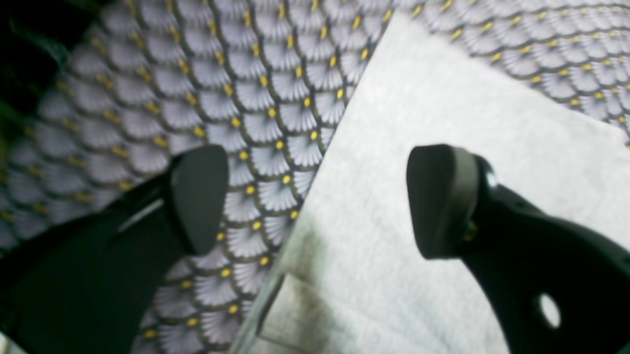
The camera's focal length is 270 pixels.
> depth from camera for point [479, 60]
Around 0.223 m.
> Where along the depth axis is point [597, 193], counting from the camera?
Its depth is about 0.216 m.
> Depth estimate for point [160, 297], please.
It's about 0.189 m away.
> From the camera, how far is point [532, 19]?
About 0.231 m.
